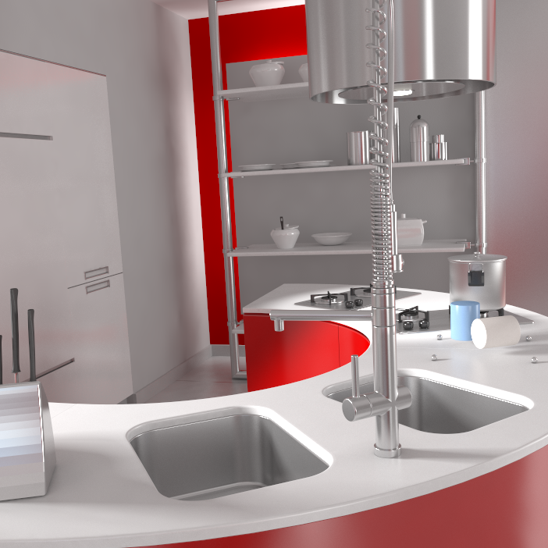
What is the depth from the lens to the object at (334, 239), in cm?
461.7
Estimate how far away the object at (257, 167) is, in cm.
449.1
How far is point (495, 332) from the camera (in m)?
1.814
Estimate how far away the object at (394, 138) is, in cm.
422.1
